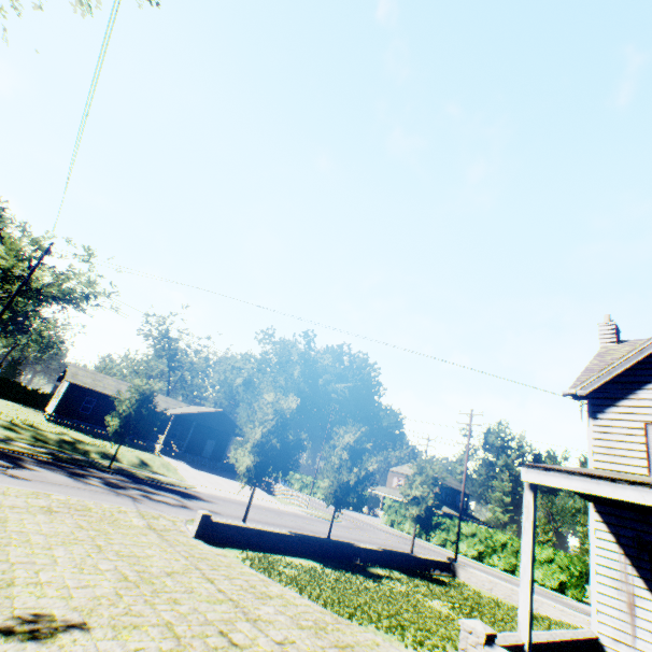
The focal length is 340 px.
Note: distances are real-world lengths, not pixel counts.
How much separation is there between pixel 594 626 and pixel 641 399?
6.48 m

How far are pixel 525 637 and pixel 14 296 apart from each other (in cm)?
2784

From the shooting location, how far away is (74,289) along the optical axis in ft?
89.4

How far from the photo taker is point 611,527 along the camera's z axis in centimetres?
993

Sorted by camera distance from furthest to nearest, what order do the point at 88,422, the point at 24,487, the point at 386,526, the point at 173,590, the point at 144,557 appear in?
the point at 386,526, the point at 88,422, the point at 24,487, the point at 144,557, the point at 173,590

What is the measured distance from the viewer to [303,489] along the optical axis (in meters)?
59.9

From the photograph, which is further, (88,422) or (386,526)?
(386,526)

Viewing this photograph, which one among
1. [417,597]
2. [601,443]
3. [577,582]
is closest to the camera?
[601,443]

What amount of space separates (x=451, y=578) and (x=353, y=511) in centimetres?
3512

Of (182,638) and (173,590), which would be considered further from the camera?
(173,590)

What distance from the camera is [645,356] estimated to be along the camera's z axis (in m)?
10.9

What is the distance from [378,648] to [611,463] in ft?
29.5

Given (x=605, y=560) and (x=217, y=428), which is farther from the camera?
(x=217, y=428)

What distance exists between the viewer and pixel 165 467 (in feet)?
99.6

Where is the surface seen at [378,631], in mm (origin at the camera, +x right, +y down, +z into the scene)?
(1175, 6970, 7864)

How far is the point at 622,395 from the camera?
1116cm

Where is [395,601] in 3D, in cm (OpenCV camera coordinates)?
(238, 956, 1193)

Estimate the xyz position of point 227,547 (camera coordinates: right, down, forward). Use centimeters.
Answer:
(-390, 872, 1348)

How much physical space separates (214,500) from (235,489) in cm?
1007

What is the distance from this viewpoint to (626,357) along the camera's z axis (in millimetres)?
11122

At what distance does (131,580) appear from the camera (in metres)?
6.69

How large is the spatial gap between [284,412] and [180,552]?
29.5 ft

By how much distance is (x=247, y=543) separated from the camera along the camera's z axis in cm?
1441
